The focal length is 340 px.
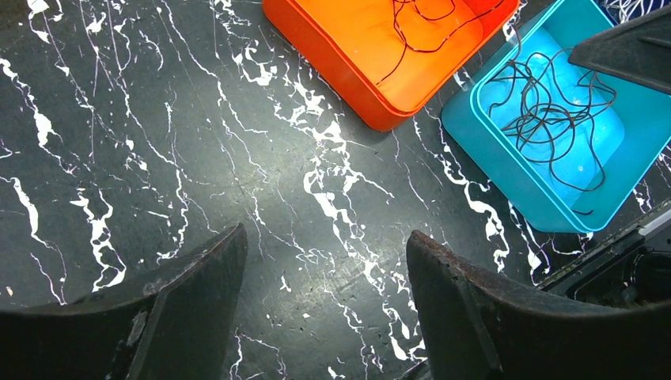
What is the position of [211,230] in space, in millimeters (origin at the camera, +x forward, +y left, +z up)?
(304, 105, -33)

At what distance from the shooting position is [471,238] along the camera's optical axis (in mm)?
355

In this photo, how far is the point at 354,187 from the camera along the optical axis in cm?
33.4

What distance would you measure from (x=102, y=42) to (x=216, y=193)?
16.7cm

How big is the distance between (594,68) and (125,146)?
0.362 metres

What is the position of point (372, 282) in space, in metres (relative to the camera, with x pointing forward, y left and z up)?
(0.330, -0.041, -0.086)

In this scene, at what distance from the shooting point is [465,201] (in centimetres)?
35.8

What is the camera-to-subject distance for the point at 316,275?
1.049 feet

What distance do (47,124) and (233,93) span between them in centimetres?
15.7

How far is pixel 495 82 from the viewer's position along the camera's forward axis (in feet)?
1.229

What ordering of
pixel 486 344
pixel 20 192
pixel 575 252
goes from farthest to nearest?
pixel 575 252 > pixel 20 192 > pixel 486 344

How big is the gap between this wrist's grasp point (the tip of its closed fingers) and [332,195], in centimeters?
18.0

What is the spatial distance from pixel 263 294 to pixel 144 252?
0.358 feet

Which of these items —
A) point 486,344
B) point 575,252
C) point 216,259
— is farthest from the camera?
point 575,252

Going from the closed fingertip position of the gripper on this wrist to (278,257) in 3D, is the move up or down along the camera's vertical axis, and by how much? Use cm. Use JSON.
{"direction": "down", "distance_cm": 4.1}

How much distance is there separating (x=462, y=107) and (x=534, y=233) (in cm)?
16.7

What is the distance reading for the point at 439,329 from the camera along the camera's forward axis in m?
0.105

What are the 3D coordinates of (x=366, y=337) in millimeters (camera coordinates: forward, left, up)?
(324, -36, -137)

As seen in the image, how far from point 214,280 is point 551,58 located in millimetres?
449

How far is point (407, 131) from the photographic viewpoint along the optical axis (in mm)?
351

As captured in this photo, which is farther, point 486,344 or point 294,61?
point 294,61

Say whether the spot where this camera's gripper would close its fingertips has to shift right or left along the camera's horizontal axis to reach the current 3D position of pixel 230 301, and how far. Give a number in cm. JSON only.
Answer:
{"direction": "left", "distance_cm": 3.4}

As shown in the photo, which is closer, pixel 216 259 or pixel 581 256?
pixel 216 259

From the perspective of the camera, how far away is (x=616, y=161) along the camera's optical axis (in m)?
0.382

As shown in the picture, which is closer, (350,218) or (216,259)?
(216,259)

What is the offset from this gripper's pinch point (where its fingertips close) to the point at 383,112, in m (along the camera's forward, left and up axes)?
(0.152, -0.050, 0.088)

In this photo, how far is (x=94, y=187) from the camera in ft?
0.943
